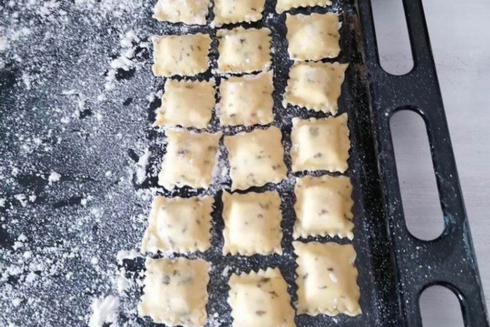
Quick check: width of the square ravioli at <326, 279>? around 4.8 cm
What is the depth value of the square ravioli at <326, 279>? around 53.3 cm
